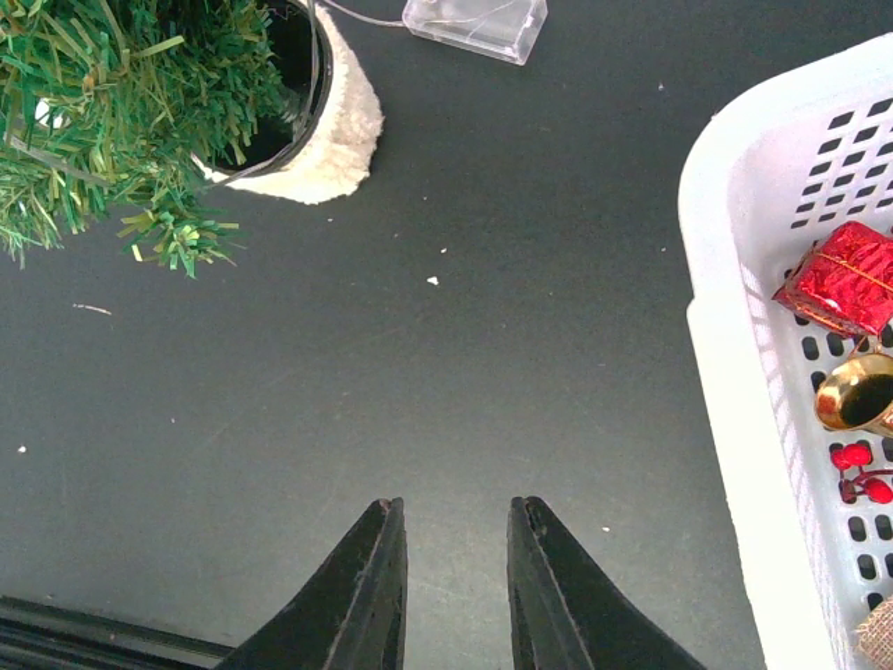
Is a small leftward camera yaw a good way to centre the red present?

no

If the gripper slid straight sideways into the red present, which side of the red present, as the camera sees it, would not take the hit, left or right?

right

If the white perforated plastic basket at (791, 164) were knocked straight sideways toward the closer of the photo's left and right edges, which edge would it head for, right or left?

right

